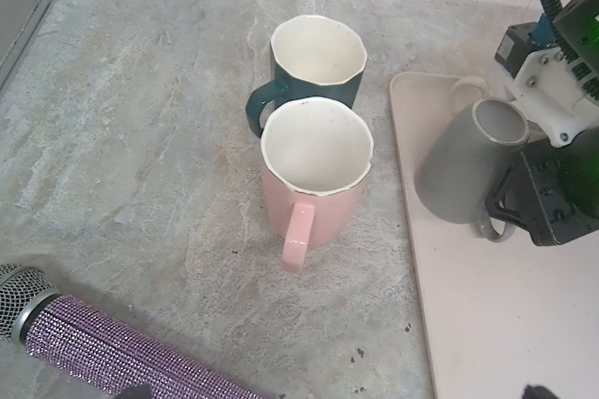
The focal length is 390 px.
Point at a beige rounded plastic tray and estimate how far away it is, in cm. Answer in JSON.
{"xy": [572, 317], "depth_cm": 36.0}
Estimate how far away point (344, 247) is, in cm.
36.4
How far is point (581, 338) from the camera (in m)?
0.352
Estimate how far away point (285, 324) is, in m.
0.321
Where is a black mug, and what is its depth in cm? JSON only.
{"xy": [317, 53], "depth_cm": 36.5}
